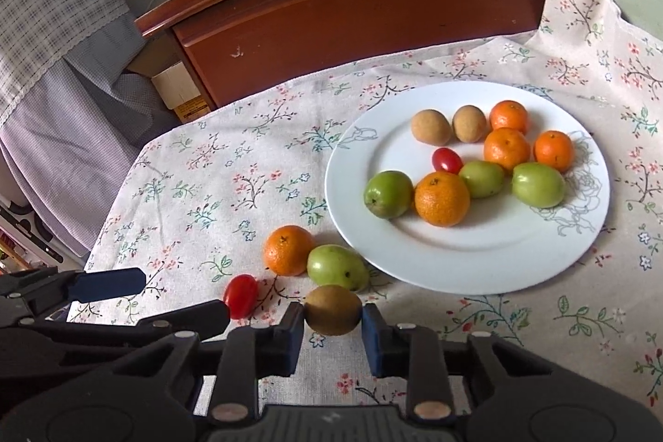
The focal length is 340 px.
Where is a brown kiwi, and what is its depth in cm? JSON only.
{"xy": [331, 306], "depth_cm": 13.8}
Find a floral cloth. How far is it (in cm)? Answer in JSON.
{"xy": [197, 205], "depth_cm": 31.0}
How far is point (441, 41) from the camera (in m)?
0.330
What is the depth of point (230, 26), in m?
0.320
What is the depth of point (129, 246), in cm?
30.6
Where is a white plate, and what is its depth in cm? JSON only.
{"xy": [508, 245], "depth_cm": 17.7}
